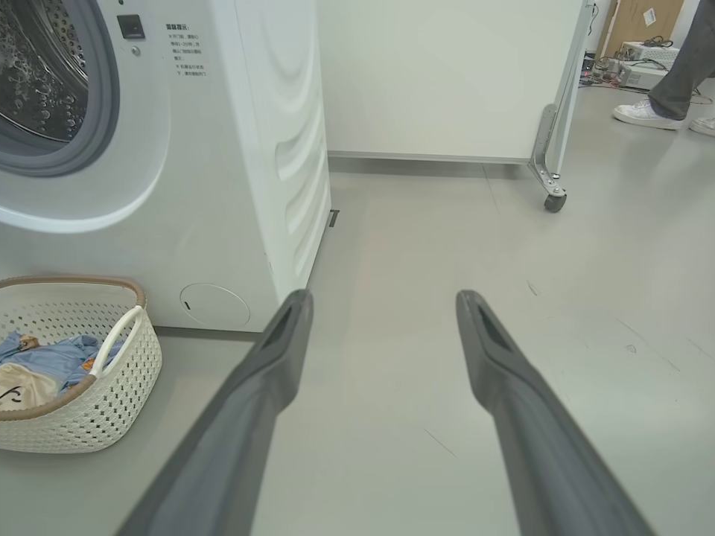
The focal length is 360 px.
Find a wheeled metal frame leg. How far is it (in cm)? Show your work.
Position in the image: (547, 177)
Endpoints: (541, 118), (550, 211)
Size in pixels = √((550 − 541)² + (211 − 118)²) = 93 px
Physical size ≈ 26.1 cm
Depth = focal length × physical size / size in pixels = 360 × 26.1 / 93 = 101.0 cm
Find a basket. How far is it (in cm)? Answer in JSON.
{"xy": [57, 307], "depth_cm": 58.3}
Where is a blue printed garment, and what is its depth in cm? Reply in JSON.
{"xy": [60, 359], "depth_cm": 53.1}
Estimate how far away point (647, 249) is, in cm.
85.9
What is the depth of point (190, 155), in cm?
42.2
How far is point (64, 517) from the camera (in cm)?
43.8
